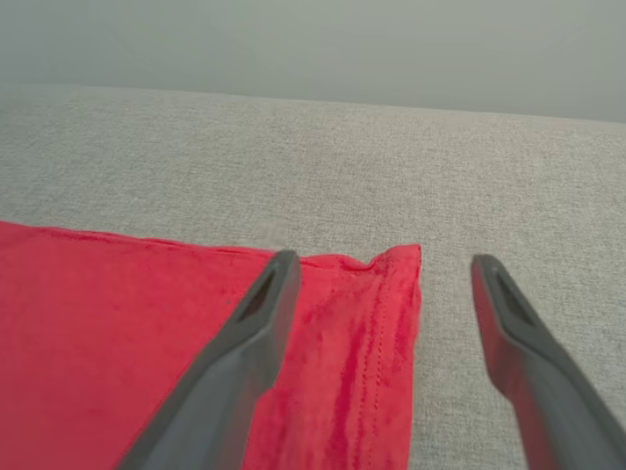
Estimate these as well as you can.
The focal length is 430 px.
Can you tell me which is farther away, point [28, 335] or point [61, 30]?
Point [61, 30] is farther.
Determine the additional camera distance of point [195, 81] over point [553, 449].
by 55 centimeters
Checking: how far is point [616, 170] from my camera right now?
Point [616, 170] sits about 27 centimeters away.
What distance separates point [84, 274] from the camera?
22 centimeters or so.
is point [439, 134] further away than 18 centimeters from cam
Yep.
